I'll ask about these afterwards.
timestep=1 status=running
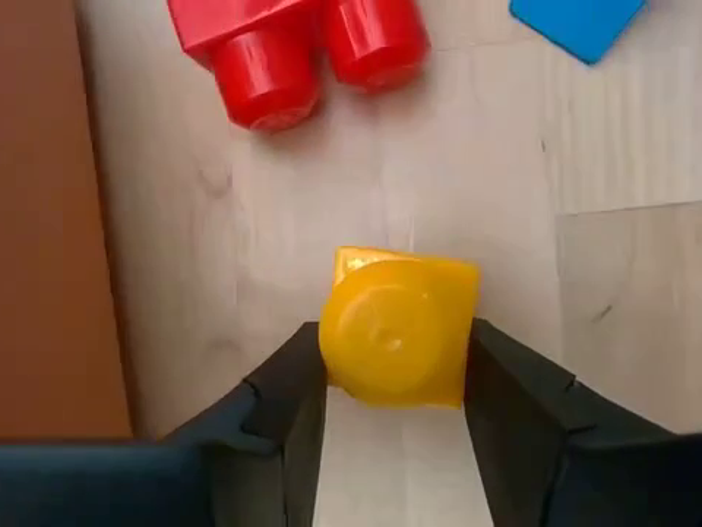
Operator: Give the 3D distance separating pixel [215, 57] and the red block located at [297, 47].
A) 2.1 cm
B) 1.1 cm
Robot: A) 2.1 cm
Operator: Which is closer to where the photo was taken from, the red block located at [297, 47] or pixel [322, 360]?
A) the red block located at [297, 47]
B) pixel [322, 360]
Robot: B) pixel [322, 360]
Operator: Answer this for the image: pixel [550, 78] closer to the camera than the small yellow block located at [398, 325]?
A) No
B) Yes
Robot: A) No
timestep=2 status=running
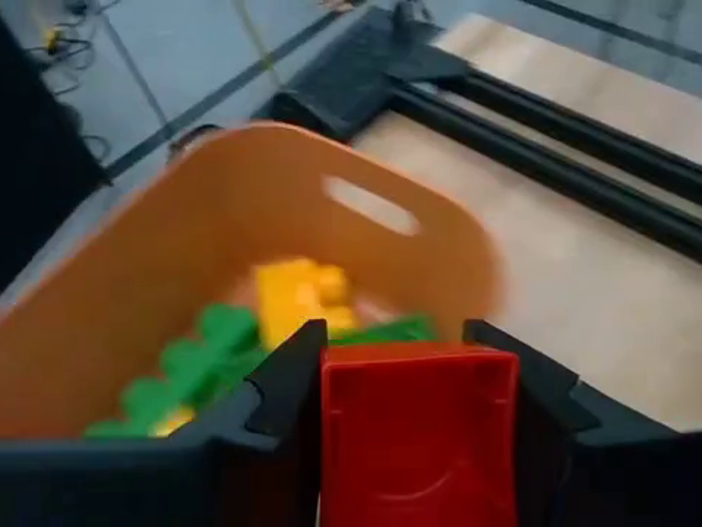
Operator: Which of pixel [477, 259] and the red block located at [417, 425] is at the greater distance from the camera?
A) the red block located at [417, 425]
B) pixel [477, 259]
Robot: B) pixel [477, 259]
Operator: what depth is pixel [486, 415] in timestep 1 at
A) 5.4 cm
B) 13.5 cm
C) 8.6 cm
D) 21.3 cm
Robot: C) 8.6 cm
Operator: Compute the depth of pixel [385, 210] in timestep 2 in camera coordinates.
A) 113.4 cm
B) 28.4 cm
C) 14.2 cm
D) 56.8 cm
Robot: B) 28.4 cm
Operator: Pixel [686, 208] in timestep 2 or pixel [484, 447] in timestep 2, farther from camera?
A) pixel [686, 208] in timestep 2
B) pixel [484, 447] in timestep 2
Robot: A) pixel [686, 208] in timestep 2
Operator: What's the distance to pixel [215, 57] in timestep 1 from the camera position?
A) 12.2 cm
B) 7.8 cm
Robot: A) 12.2 cm
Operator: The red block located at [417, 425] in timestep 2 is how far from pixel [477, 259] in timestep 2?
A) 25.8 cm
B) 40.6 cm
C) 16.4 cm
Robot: C) 16.4 cm
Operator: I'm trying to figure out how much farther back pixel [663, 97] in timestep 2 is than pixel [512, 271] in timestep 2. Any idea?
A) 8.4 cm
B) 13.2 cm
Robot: A) 8.4 cm
